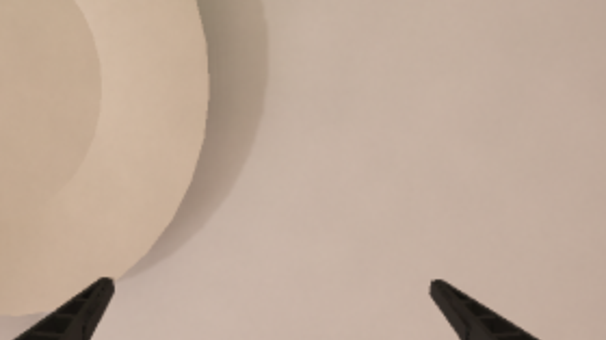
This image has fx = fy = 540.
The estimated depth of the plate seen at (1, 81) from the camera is 25.3 centimeters.
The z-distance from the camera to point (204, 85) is 25.8 centimeters.
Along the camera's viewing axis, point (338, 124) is 28.6 centimeters out.
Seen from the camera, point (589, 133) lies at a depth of 30.6 centimeters.
